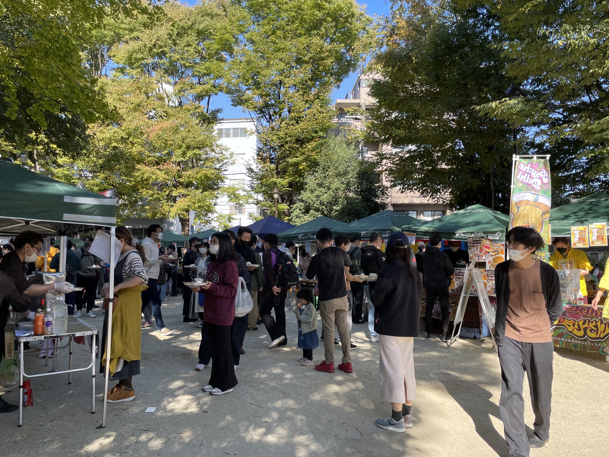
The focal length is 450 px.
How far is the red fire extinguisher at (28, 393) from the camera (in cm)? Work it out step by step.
Endpoints: (26, 379), (28, 407)
Physical size ≈ 28.5 cm
Size in pixels = sqrt((28 - 26)^2 + (407 - 379)^2) = 28 px
Distance from the camera = focal length * physical size / size in pixels = 450 * 28.5 / 28 = 458.0 cm
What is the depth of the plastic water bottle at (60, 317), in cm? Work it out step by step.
Endpoints: (59, 296), (60, 333)
Physical size ≈ 38.4 cm
Size in pixels = sqrt((60 - 59)^2 + (333 - 296)^2) = 37 px
Distance from the camera = focal length * physical size / size in pixels = 450 * 38.4 / 37 = 467.0 cm
